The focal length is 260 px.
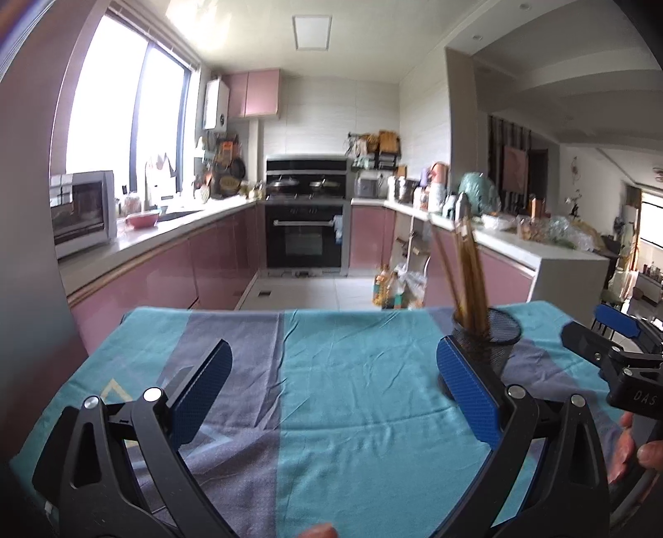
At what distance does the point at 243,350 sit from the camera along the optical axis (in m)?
0.332

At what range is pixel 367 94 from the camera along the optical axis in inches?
95.62

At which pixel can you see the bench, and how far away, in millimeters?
[356,373], 305 millimeters

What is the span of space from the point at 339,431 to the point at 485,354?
0.172m

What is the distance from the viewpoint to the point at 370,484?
0.519ft

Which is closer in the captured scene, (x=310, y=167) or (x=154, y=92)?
(x=154, y=92)

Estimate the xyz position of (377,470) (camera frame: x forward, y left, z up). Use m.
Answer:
(0.172, -0.039, -0.180)

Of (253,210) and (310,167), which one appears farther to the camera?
(310,167)

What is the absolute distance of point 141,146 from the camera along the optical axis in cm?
123.2

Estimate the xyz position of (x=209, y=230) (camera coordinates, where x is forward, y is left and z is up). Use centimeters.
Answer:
(120.9, 65.0, 19.9)

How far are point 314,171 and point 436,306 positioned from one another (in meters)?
1.871

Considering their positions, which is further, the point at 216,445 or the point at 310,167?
the point at 310,167

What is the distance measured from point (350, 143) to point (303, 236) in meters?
1.210

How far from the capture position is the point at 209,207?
1589 mm

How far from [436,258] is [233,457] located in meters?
1.384

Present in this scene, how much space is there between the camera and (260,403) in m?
0.246

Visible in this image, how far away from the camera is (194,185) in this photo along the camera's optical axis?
76.04 inches

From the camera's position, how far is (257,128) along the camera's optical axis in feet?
7.908
